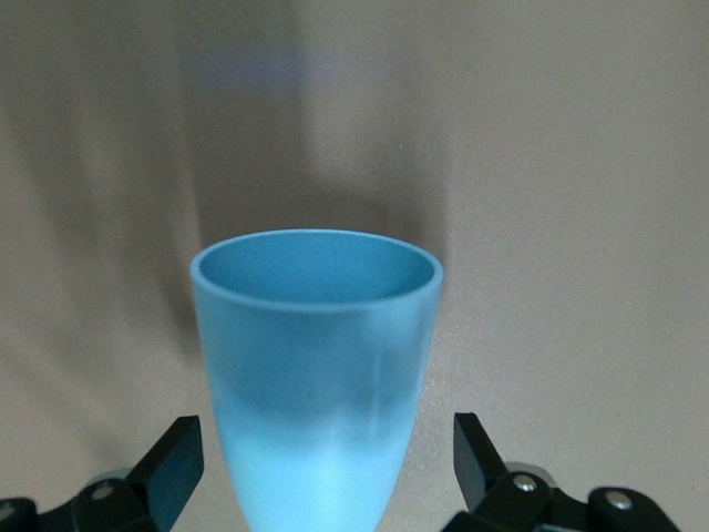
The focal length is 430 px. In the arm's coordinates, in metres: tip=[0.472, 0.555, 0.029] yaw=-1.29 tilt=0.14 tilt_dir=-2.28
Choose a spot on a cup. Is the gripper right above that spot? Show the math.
Cup: at (316, 318)
Where the gripper would land: (329, 423)
Gap right in the image ≈ -0.003 m
Gap up in the image ≈ 0.059 m
Image right, in the arm's axes = (cos(yaw), sin(yaw)) = (cos(-1.29), sin(-1.29)) = (0.277, -0.961)
Image up, in the arm's axes = (-sin(yaw), cos(yaw)) = (0.961, 0.277)
Move = gap right × image right + gap up × image up = -0.003 × (0.277, -0.961) + 0.059 × (0.961, 0.277) = (0.056, 0.019) m
Goal = tip + move = (0.472, 0.555) + (0.056, 0.019) = (0.528, 0.574) m
Distance to move = √(0.056² + 0.019²) = 0.059 m
Lined up (within 0.02 m)? 0.059 ≥ 0.02, so no
